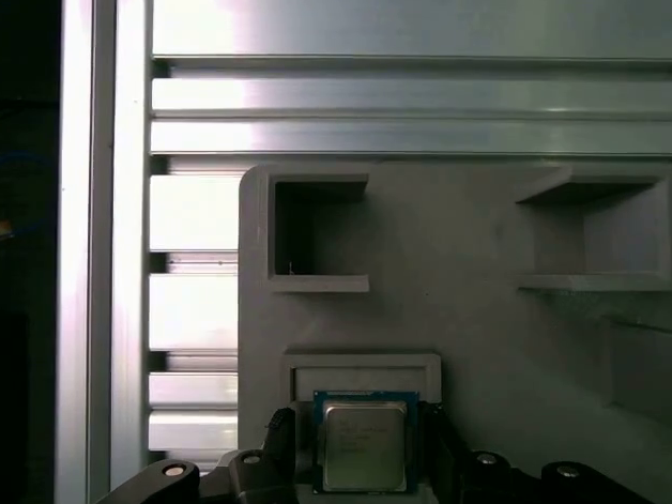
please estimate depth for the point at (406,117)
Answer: 175 millimetres
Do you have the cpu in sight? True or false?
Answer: true
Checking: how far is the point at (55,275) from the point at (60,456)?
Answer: 1047 millimetres
